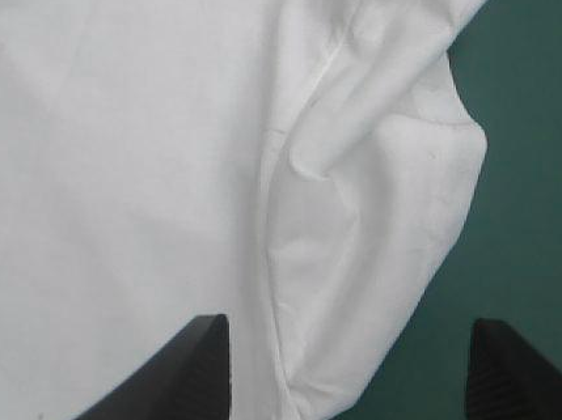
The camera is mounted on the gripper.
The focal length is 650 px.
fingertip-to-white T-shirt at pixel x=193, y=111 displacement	left 2.8 in; up 0.1 in; forward 7.6 in
